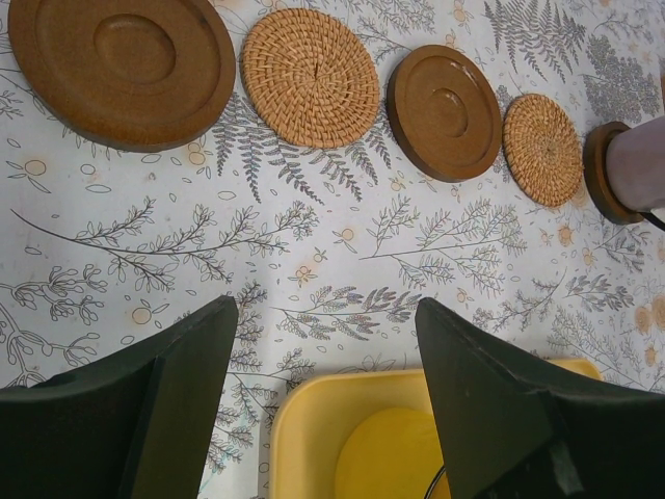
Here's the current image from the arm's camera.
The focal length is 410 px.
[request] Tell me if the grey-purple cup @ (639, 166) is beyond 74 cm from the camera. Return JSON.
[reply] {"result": false}
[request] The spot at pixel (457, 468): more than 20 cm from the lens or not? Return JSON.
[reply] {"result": false}
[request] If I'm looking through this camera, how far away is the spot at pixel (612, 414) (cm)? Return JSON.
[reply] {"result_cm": 4.7}
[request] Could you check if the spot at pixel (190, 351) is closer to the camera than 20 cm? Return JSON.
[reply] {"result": true}
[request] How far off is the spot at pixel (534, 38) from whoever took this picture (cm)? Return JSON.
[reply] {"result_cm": 39.2}
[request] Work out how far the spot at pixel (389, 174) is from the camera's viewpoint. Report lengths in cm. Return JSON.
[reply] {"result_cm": 29.3}
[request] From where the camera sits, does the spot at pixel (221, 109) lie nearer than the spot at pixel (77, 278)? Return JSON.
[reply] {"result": false}
